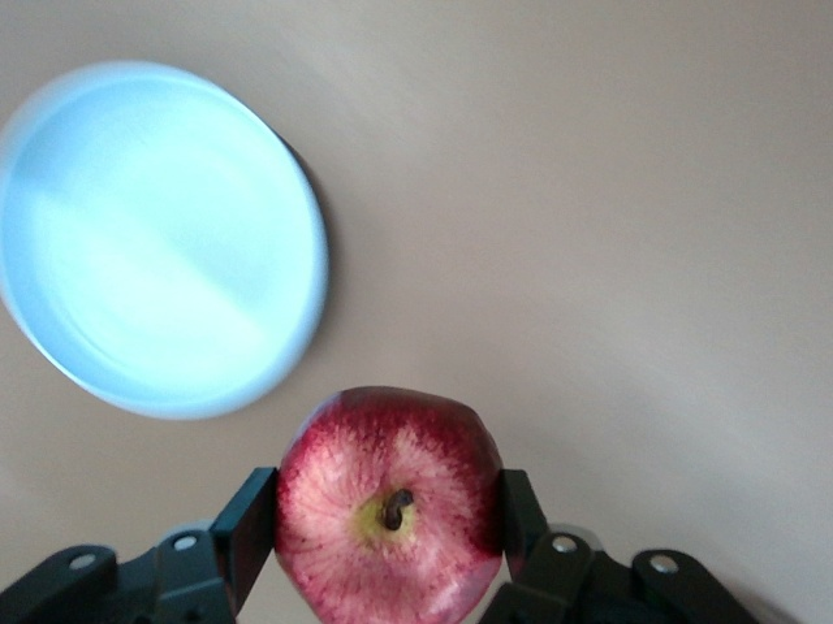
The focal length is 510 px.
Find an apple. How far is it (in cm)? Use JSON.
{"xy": [388, 536], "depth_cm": 13.0}
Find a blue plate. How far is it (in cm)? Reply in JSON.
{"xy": [163, 239], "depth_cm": 30.7}
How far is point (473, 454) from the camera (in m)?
0.14
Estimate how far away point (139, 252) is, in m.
0.31
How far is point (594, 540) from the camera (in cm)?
33.5
